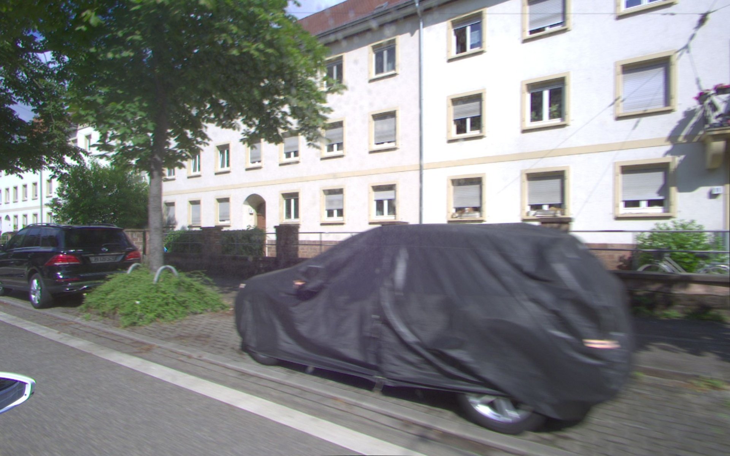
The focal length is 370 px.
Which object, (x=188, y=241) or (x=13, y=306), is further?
(x=188, y=241)

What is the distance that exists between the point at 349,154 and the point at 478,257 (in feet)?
47.2

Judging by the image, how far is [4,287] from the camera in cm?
953

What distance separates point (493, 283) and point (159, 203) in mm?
7073

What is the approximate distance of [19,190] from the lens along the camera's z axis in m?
40.6

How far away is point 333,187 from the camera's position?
691 inches

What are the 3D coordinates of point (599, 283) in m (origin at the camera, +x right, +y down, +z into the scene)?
(1.85, 0.37, 2.95)

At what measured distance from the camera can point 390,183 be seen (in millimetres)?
15949

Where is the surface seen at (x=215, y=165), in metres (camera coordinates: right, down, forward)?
(-8.87, -3.96, 22.15)

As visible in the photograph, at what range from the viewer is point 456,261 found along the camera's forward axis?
3345 mm

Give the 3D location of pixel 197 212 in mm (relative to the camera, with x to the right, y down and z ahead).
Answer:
(-10569, -1333, 23435)

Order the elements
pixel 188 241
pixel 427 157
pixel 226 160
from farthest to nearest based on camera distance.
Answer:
pixel 226 160 > pixel 427 157 > pixel 188 241

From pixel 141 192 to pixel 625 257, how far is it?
2566 centimetres

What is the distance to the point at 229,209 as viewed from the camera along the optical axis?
21825 mm

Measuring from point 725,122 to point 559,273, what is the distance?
10999 millimetres

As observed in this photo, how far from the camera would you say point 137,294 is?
6.82 m

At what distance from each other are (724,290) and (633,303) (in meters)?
1.20

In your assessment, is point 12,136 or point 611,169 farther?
point 12,136

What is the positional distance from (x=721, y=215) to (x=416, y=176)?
370 inches

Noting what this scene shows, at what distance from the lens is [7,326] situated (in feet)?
20.7

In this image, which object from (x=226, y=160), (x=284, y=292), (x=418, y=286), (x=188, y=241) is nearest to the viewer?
(x=418, y=286)

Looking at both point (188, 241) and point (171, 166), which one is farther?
point (188, 241)

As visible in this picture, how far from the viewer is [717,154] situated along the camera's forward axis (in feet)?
32.6
